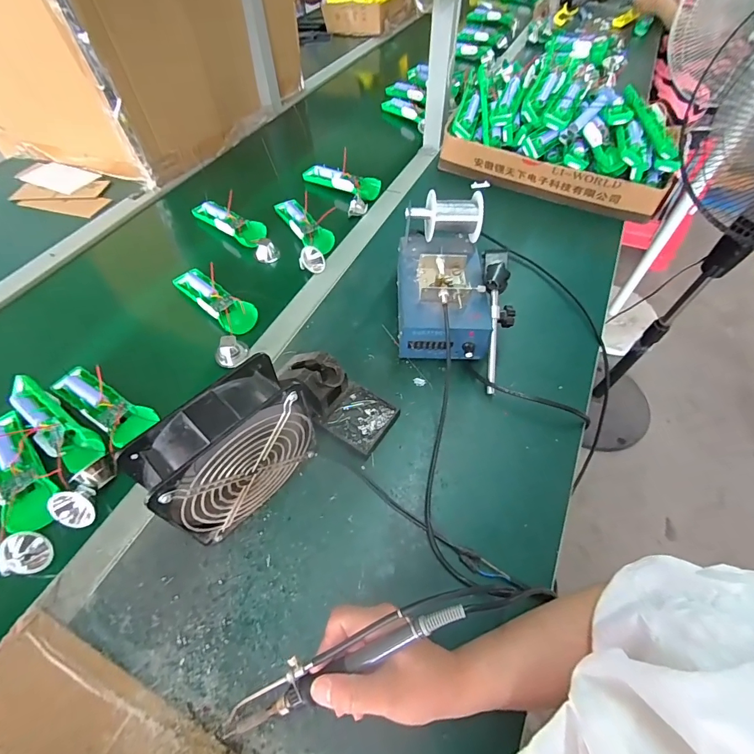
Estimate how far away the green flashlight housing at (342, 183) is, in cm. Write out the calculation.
Opposite edges: (307, 169), (380, 193)
Physical size parallel to the image plane ≈ 14.9 cm
Size in the image = sqrt((380 - 307)^2 + (193 - 169)^2) = 77 px
Focal length ≈ 390 px
Distance from the camera = focal length * physical size / size in the image = 390 * 14.9 / 77 = 75.5 cm
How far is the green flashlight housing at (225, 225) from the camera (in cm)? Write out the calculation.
Opposite edges: (196, 206), (262, 239)
Physical size parallel to the image plane ≈ 13.0 cm
Size in the image = sqrt((262 - 196)^2 + (239 - 206)^2) = 74 px
Distance from the camera = focal length * physical size / size in the image = 390 * 13.0 / 74 = 68.5 cm
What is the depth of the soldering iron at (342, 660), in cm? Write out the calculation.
Opposite edges: (219, 737), (460, 604)
Physical size parallel to the image plane ≈ 20.4 cm
Size in the image = sqrt((460 - 219)^2 + (737 - 604)^2) = 275 px
Distance from the camera = focal length * physical size / size in the image = 390 * 20.4 / 275 = 28.9 cm
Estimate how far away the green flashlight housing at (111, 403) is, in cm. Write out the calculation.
Opposite edges: (71, 370), (139, 435)
Physical size parallel to the image plane ≈ 11.7 cm
Size in the image = sqrt((139 - 71)^2 + (435 - 370)^2) = 94 px
Distance from the camera = focal length * physical size / size in the image = 390 * 11.7 / 94 = 48.5 cm
